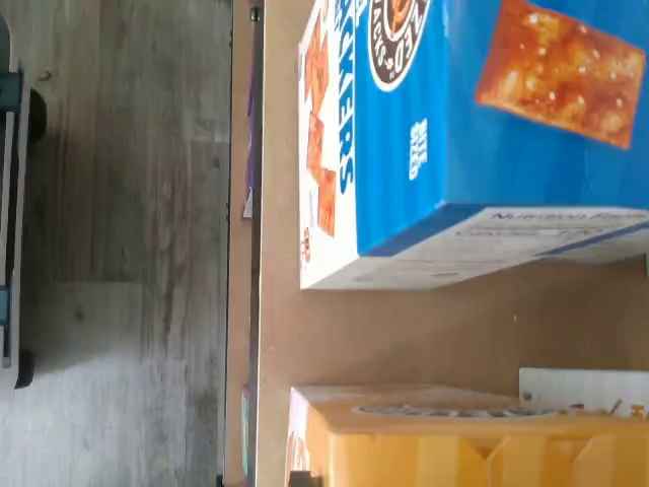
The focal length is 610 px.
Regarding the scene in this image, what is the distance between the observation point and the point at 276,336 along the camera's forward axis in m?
0.321

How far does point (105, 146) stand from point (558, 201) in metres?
1.008

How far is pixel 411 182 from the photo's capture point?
14.8 cm

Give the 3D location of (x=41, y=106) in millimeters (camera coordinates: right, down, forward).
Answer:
(-426, -216, 897)

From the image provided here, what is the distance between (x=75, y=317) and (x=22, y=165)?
1.011 ft

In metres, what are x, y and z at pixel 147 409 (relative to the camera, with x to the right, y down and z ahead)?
(-0.293, 0.244, 0.972)

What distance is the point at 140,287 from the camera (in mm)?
999

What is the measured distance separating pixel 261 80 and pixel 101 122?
0.767 meters

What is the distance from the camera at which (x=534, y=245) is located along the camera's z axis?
18.0 cm

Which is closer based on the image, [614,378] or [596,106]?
[596,106]

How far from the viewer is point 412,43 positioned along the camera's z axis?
0.157 metres

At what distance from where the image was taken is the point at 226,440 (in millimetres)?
931

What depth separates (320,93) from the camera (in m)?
0.267

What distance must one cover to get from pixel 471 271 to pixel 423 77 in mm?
120

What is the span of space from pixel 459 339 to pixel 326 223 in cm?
12.5

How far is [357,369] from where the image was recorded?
325 millimetres

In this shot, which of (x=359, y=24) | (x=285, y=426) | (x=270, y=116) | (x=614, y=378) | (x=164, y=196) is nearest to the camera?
(x=359, y=24)

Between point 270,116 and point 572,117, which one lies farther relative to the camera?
point 270,116

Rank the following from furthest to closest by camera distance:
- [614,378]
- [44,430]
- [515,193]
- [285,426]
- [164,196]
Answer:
[164,196]
[44,430]
[285,426]
[614,378]
[515,193]

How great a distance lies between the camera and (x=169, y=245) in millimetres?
1019

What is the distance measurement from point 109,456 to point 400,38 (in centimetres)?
93.8

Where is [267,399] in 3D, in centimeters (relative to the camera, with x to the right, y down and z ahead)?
(-3.4, 7.4, 31.5)

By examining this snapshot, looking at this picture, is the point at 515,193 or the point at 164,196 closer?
the point at 515,193
